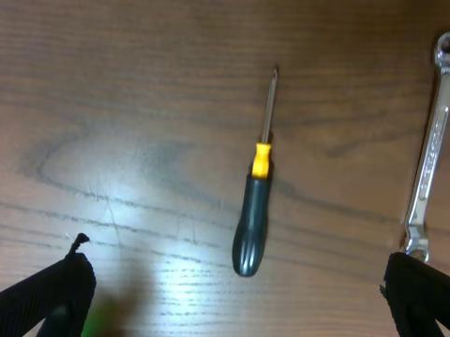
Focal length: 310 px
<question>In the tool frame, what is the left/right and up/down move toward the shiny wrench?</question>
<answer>0.141m right / 0.061m up.</answer>
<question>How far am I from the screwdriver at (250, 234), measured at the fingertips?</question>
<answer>About 0.125m.</answer>
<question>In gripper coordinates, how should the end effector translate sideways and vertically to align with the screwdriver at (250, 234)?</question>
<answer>0.010m right / 0.063m down.</answer>
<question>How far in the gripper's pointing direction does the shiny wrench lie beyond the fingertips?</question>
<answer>About 0.146m.</answer>
